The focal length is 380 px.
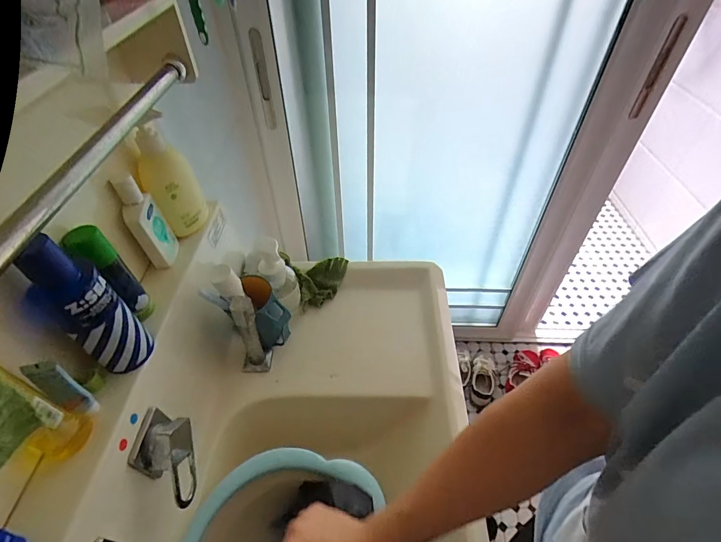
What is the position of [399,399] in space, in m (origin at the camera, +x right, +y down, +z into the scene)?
(0.058, 0.191, 0.569)

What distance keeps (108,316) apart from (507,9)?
727 mm

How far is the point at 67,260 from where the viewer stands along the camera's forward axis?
337 millimetres

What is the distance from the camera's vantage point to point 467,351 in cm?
152.4

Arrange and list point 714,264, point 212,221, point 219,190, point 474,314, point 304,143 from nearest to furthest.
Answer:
point 714,264 → point 212,221 → point 304,143 → point 219,190 → point 474,314

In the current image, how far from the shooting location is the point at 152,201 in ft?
1.67

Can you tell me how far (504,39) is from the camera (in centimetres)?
73.6

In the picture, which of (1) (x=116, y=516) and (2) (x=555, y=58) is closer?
(1) (x=116, y=516)

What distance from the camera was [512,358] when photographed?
1.51 meters

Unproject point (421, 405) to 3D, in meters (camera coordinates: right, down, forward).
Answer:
(0.091, 0.201, 0.570)

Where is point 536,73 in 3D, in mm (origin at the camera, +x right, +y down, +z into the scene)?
(452, -507, 982)

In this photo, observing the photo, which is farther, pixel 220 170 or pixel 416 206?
pixel 416 206

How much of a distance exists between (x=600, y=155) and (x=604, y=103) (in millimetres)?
156

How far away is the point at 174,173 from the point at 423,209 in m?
0.92

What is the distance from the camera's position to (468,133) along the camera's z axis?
1092 millimetres

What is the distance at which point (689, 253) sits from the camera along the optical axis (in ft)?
0.71

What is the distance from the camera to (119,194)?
45.5cm

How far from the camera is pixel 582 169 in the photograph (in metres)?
1.04

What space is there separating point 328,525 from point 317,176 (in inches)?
36.00

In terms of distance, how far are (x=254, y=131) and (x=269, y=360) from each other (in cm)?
60.6

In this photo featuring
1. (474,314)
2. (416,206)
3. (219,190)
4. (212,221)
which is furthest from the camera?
(474,314)

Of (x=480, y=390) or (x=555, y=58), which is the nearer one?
(x=555, y=58)

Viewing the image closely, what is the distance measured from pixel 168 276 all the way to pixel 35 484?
0.27 m
